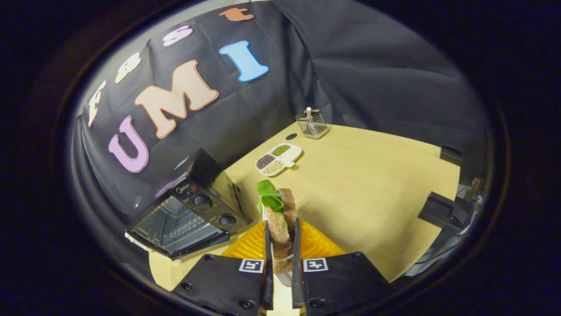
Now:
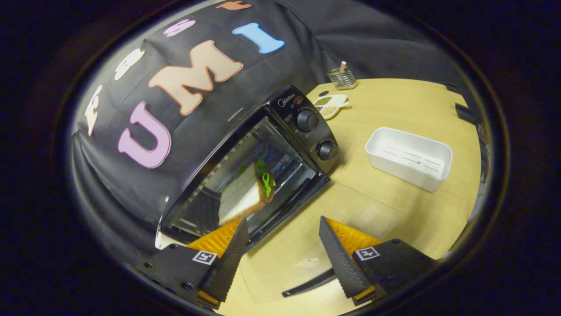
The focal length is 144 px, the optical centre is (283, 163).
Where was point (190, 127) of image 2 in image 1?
[164, 149]
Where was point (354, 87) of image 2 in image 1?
[319, 137]
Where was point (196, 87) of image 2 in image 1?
[171, 113]
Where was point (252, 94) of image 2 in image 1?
[221, 126]
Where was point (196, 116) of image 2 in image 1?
[169, 139]
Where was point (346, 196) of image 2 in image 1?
hidden
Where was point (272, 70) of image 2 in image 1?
[247, 103]
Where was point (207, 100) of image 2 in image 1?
[181, 127]
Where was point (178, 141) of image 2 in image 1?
[153, 157]
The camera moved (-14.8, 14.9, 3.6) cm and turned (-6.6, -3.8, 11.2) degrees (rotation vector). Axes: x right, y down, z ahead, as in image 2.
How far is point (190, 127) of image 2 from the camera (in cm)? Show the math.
Match in image 1: (164, 149)
Lens distortion: too large to triangulate
Estimated depth ≈ 51.1 cm
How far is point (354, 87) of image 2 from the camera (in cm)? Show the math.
Match in image 1: (319, 137)
Lens distortion: too large to triangulate
Estimated depth ≈ 45.8 cm
